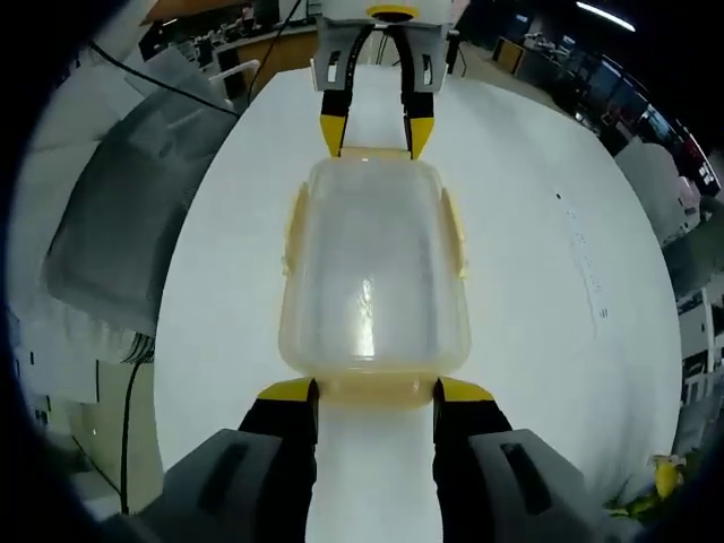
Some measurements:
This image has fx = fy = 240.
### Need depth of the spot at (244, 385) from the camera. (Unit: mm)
185 millimetres.

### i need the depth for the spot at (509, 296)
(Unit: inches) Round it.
9 inches.

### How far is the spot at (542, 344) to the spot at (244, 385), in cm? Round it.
31 centimetres.

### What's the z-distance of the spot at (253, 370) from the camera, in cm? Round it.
19 centimetres.

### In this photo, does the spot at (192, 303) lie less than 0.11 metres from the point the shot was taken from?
No.

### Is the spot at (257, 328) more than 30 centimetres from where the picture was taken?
No.

